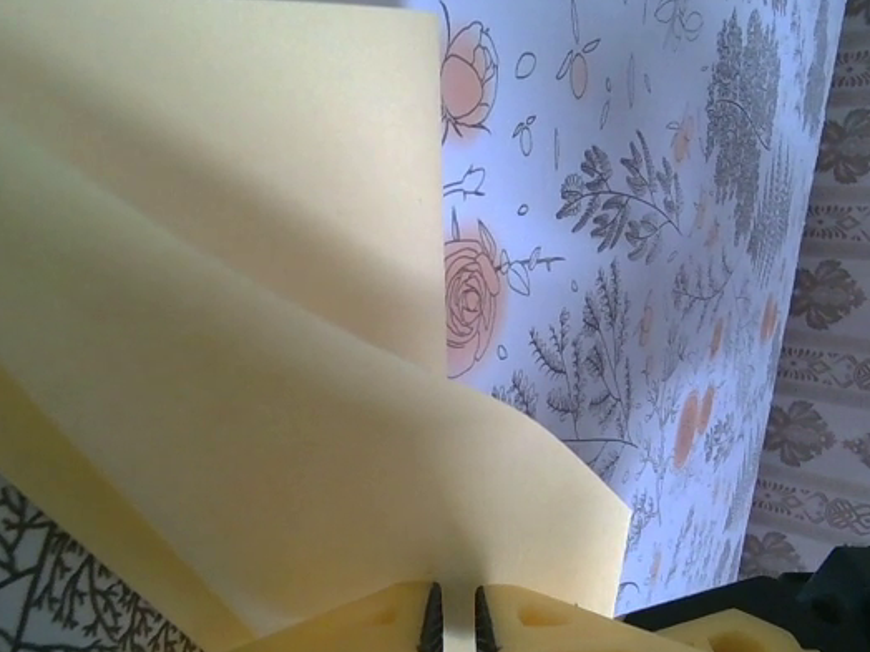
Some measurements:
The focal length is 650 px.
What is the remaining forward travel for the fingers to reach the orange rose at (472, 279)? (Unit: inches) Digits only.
1.9

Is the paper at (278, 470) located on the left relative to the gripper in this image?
Yes

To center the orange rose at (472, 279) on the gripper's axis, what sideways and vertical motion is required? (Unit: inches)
right: 0.1 / up: 1.4

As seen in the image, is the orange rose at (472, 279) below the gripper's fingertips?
No

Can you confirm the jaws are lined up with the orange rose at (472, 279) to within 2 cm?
No

